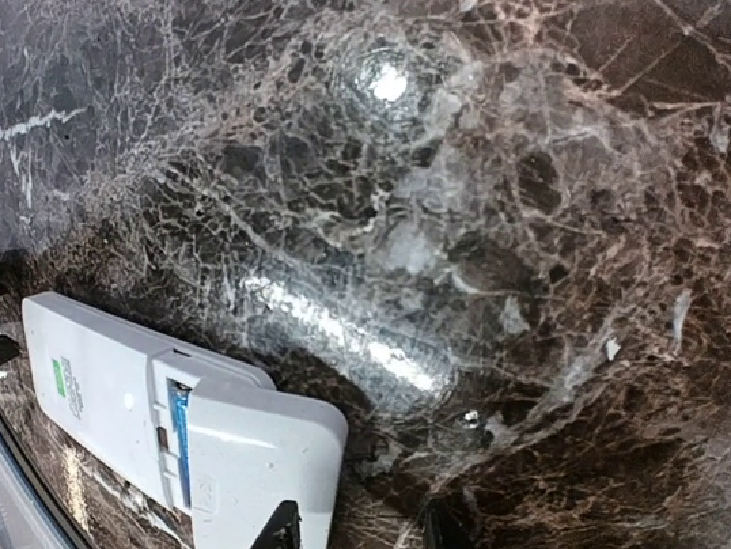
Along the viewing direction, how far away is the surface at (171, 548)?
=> 16.2 centimetres.
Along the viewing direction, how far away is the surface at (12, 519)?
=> 34.6 centimetres.
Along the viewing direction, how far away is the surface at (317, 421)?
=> 9.5 centimetres.
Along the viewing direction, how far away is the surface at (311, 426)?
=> 9.5 centimetres.
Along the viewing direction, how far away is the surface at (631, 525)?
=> 7.4 centimetres.
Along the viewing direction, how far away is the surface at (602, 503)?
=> 7.7 centimetres.
